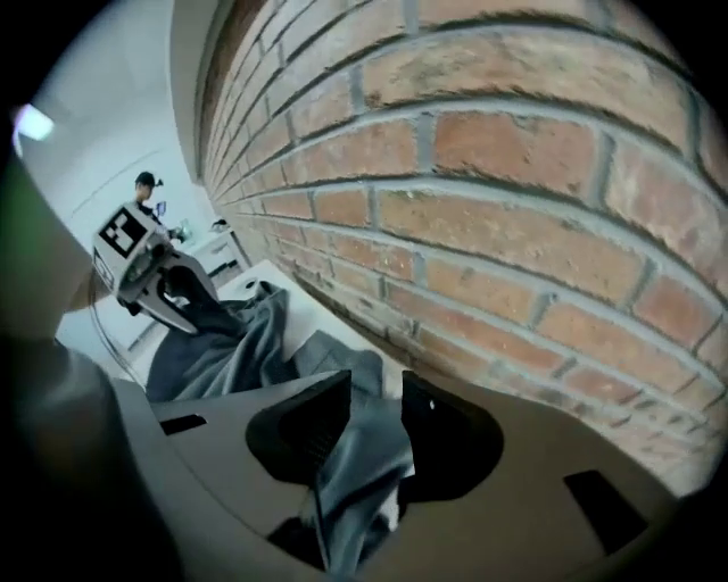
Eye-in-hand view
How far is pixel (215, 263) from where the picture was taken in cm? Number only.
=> 219.0
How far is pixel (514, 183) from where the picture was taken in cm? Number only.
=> 8.1
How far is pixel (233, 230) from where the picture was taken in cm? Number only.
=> 100.1
